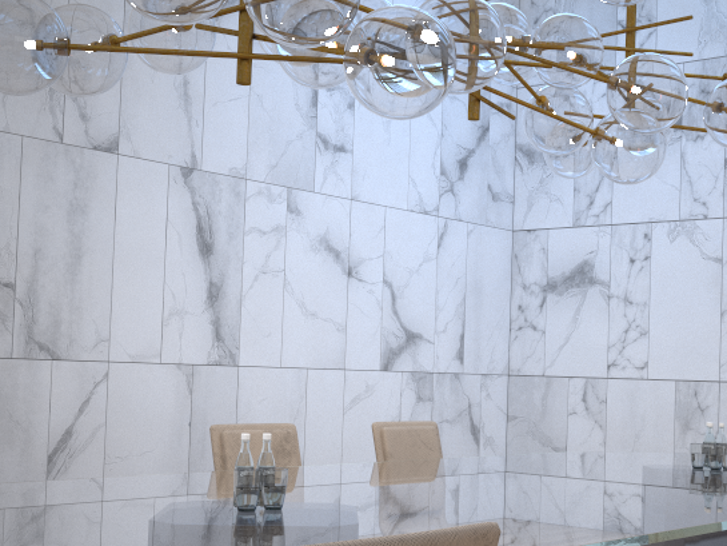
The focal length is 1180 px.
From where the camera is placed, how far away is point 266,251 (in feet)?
26.8

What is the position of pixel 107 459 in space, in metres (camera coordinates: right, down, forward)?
(-1.52, 1.12, 7.21)

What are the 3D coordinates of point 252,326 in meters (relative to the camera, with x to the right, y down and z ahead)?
(-0.74, 0.36, 8.06)

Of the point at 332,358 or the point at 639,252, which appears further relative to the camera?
the point at 639,252

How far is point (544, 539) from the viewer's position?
2.89 m

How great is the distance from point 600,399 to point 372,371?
6.41 ft

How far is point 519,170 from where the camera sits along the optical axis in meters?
10.2

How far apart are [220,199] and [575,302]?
3307 millimetres

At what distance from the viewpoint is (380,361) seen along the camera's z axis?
8.96 meters

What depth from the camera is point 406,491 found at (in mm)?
4003

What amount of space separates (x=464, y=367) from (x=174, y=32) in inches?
243

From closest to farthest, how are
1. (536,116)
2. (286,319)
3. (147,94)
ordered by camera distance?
(536,116)
(147,94)
(286,319)

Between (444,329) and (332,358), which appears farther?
(444,329)

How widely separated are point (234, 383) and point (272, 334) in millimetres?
468

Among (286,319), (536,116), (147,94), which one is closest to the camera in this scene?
(536,116)

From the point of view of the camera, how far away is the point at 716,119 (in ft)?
14.5

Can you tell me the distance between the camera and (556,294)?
32.3 feet

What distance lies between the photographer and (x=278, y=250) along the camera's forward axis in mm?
8251

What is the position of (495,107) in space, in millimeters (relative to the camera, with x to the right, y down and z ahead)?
(482, -602, 4311)

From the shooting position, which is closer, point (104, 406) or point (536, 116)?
point (536, 116)

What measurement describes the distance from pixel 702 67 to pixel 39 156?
503cm

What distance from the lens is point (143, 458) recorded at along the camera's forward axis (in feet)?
24.3

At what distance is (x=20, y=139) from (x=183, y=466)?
7.33 ft
